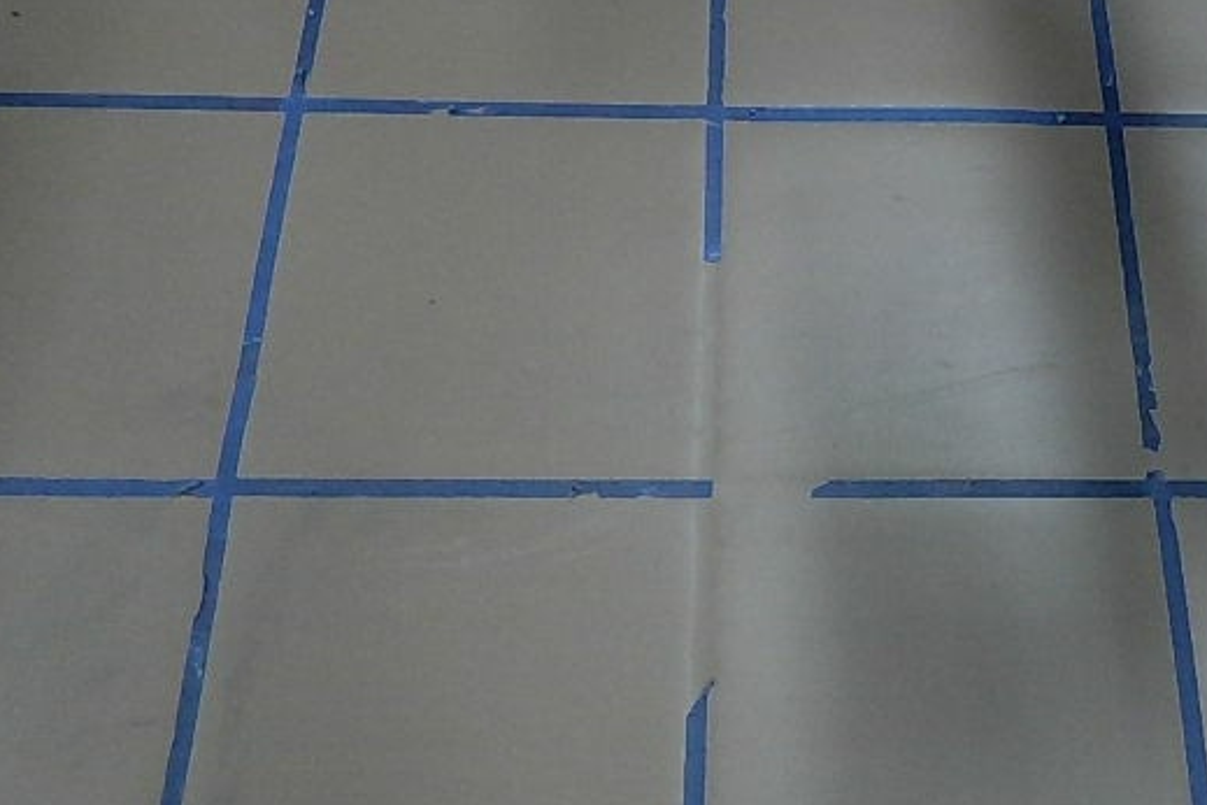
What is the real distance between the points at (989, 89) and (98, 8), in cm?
54.4
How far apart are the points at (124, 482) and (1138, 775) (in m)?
0.536
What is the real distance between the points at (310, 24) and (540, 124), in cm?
16.4
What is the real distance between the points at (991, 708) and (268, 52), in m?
0.573
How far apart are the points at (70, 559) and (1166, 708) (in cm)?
55.7
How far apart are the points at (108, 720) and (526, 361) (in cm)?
26.6
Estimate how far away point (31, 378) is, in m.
0.866
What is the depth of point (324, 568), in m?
0.828
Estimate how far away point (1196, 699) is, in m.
0.808
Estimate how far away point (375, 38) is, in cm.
98.8
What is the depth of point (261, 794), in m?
0.768
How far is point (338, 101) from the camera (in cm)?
96.0
